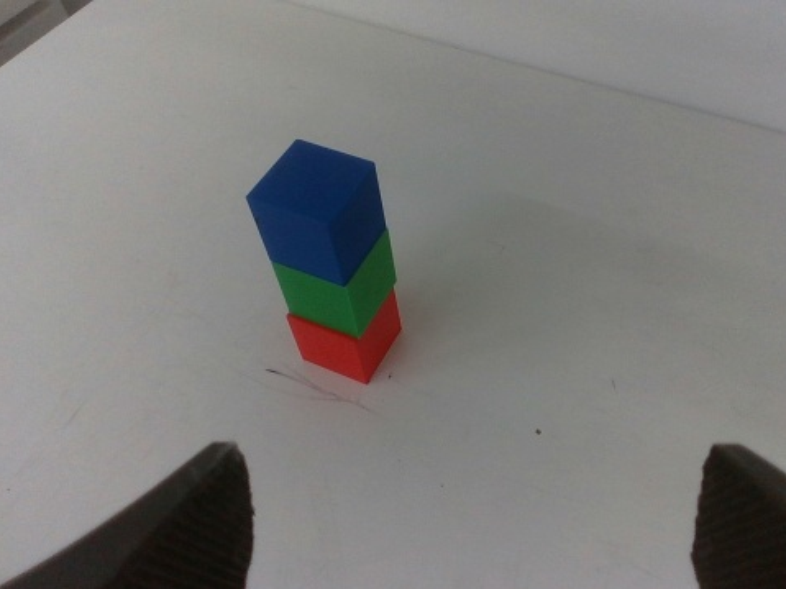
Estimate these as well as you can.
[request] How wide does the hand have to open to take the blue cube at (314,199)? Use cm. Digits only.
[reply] 7.2
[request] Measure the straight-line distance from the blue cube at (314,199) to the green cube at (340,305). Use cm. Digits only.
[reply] 7.5
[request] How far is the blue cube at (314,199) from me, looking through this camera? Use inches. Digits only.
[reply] 14.4
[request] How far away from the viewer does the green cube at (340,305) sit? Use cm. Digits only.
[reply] 41.9
